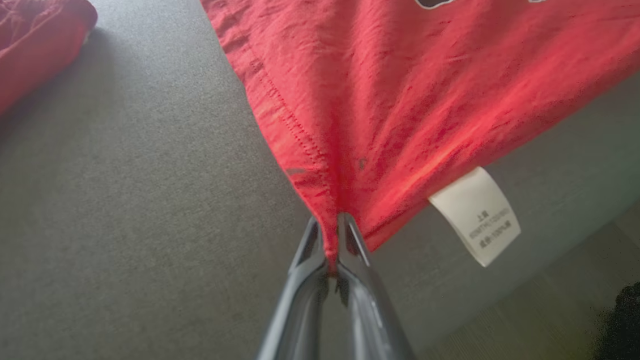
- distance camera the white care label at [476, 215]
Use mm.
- 100 millimeters, roughly.
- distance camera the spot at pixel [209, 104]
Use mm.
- 172 millimeters, roughly.
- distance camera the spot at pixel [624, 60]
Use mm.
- 133 millimeters, roughly.
